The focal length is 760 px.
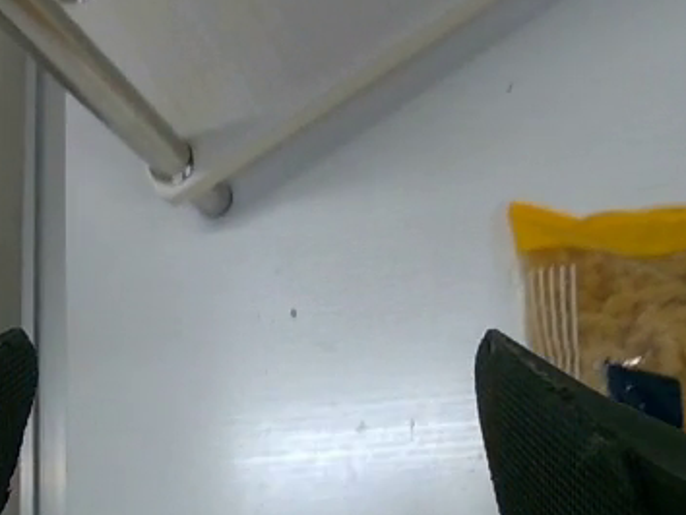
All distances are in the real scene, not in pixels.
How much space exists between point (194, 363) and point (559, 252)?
9.00 inches

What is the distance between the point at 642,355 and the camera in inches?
15.17

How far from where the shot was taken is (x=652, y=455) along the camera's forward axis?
0.087 meters

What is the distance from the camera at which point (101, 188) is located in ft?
1.736

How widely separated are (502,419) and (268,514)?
34.4 cm

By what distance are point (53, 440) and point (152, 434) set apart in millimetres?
74

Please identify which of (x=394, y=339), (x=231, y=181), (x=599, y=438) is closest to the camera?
(x=599, y=438)

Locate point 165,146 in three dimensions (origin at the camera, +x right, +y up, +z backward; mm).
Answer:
(-97, 61, -411)

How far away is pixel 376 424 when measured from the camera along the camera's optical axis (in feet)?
1.459

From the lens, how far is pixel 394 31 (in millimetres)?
438

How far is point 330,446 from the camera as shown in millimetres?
447

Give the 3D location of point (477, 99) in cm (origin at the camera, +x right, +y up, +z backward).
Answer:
(8.5, 10.0, -49.1)

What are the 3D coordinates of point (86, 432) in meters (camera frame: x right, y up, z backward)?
(-0.166, -0.113, -0.479)

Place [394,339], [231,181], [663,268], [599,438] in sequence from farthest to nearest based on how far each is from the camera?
1. [231,181]
2. [394,339]
3. [663,268]
4. [599,438]

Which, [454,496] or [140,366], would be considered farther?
[140,366]

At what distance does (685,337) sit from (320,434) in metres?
0.202

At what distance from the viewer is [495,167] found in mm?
476

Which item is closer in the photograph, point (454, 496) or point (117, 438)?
point (454, 496)

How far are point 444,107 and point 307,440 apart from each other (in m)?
0.226

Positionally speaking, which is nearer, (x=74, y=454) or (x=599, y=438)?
(x=599, y=438)

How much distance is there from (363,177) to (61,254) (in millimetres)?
225

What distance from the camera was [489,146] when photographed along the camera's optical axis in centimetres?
48.0

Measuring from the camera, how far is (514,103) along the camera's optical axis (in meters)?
0.485
